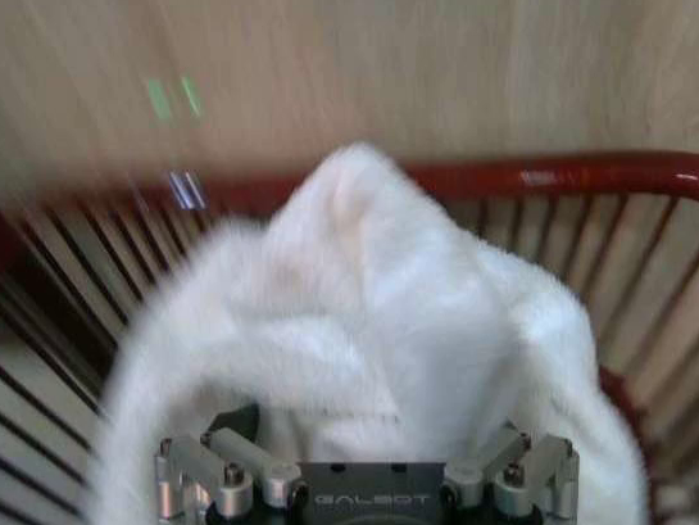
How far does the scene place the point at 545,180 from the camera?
0.719 feet

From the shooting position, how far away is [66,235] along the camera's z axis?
244 mm

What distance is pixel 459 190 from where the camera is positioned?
0.23 metres

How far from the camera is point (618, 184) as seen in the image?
20.8 centimetres

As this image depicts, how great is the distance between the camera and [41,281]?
0.854 ft

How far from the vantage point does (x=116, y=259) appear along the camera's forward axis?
250 millimetres
